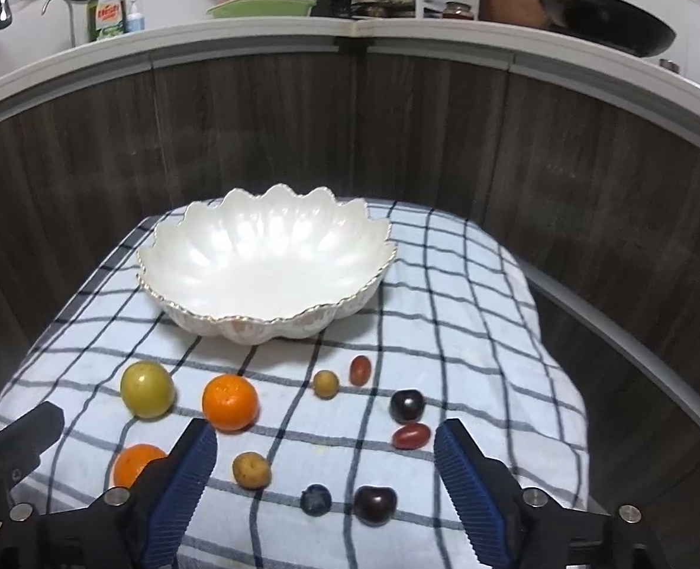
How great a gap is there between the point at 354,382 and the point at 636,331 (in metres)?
0.461

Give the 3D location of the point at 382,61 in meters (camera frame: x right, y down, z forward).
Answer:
(0.076, -0.472, 0.667)

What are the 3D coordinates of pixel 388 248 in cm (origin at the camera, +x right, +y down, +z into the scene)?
(4.0, -3.8, 38.2)

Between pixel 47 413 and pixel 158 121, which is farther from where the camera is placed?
pixel 158 121

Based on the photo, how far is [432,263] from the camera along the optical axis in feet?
1.549

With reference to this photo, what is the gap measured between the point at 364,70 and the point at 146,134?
0.478 metres

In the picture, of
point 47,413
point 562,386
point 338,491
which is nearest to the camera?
point 47,413

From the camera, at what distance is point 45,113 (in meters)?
0.396

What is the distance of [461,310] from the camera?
0.393m

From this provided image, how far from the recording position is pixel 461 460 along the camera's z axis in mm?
87

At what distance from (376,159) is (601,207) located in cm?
50.6

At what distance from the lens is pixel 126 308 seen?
0.375 metres

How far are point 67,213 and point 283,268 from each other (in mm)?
445

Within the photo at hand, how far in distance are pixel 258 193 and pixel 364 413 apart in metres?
0.604

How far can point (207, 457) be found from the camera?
0.095 metres

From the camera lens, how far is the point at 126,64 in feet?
1.485

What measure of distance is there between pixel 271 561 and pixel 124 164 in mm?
648

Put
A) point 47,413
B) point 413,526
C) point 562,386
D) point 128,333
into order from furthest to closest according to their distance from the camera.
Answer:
point 128,333
point 562,386
point 413,526
point 47,413

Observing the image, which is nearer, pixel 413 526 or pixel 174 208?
pixel 413 526

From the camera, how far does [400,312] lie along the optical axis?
1.281 feet

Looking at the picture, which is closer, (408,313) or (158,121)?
(408,313)

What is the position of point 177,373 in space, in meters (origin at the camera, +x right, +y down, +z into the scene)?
(-0.160, 0.080, 0.306)

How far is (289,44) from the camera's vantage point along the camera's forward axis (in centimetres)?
62.0
